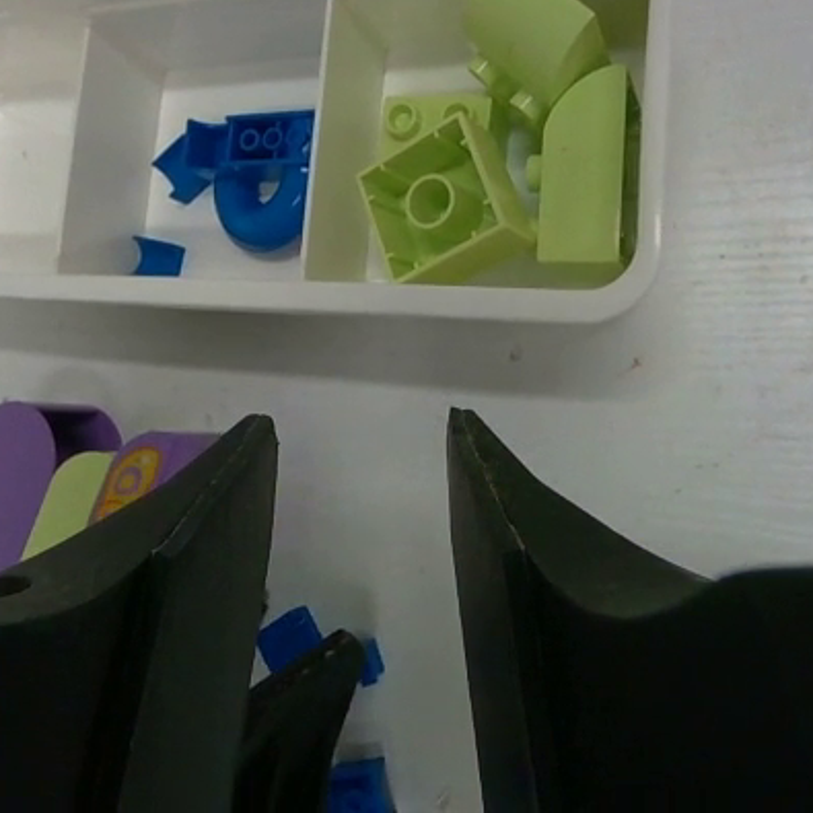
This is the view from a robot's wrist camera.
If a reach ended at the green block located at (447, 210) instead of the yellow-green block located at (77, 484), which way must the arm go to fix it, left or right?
Left.
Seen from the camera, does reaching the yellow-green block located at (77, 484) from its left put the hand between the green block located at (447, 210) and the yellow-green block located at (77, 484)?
No.
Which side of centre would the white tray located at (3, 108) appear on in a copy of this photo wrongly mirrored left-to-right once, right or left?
Right.
